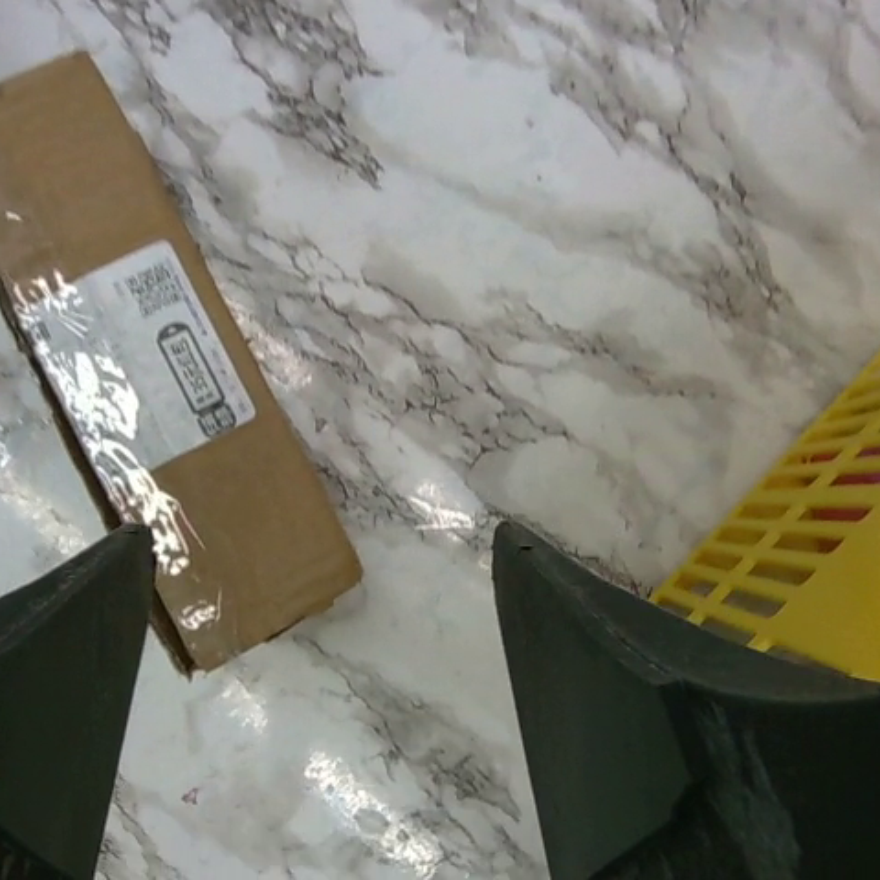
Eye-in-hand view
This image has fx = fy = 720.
Q: After a quarter turn to the left, which edge would the box near (186,444) be closer to, the bottom or top?
A: Bottom
Q: Which side edge of the image is the box near (186,444) close to, right or left?
A: Left
